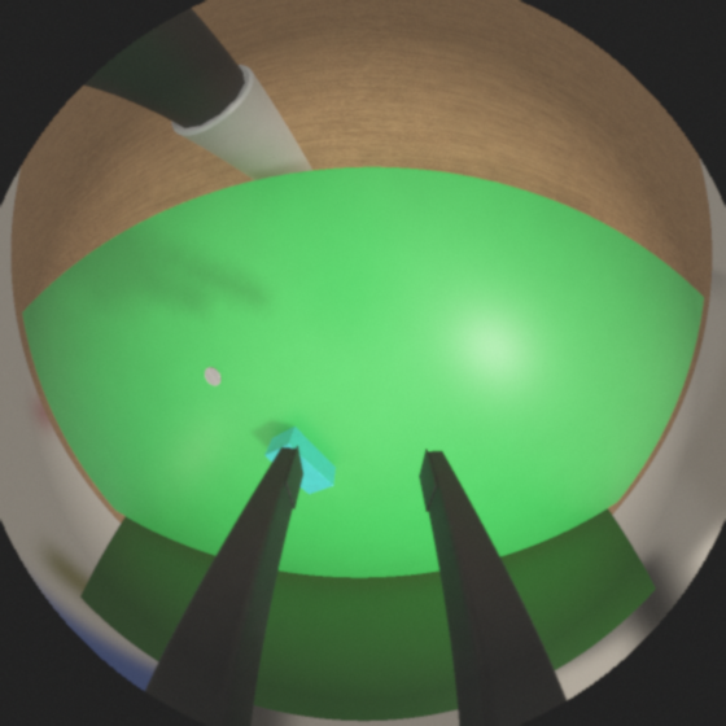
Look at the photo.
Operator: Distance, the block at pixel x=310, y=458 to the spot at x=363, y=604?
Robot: roughly 527 mm
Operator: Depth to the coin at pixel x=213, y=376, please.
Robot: Close to 216 mm.
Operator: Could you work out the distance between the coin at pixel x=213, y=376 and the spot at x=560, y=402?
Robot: approx 399 mm
